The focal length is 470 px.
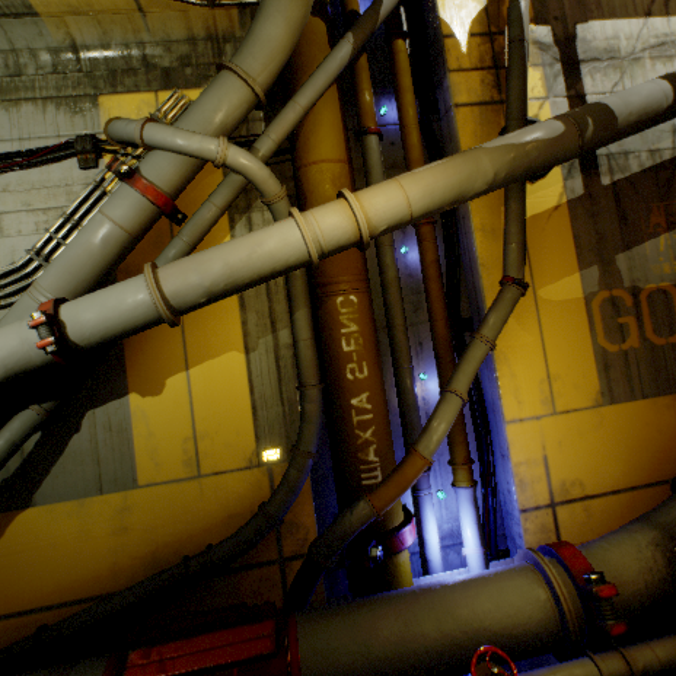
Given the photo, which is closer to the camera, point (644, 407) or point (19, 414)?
point (19, 414)

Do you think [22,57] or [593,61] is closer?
[22,57]

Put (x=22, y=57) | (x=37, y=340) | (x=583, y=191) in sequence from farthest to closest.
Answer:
(x=583, y=191)
(x=22, y=57)
(x=37, y=340)

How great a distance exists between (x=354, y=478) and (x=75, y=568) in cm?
312

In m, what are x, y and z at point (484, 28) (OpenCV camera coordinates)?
(1.93, -4.08, 5.74)

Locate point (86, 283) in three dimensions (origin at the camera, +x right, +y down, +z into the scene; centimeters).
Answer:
(-249, -56, 459)

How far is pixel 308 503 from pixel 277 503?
47 cm

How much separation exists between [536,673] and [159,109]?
6.68 meters

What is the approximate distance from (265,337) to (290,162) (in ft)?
7.67

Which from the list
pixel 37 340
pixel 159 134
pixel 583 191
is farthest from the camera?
pixel 583 191

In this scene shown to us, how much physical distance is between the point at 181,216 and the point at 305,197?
4.65ft

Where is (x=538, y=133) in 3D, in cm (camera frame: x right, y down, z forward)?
(205, -211, 458)

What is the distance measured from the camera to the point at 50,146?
16.7 ft

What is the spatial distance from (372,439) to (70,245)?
3.74 m

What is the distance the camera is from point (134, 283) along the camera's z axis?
4.16m

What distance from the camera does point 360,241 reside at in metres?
4.50

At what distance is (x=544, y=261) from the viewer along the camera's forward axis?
587cm

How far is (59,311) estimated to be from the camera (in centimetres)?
409

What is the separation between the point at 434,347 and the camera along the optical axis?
584 centimetres

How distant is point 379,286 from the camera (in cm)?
607

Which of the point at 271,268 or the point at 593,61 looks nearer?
the point at 271,268

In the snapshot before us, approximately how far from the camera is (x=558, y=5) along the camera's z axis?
5.86m

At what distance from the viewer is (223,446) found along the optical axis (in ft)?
17.8
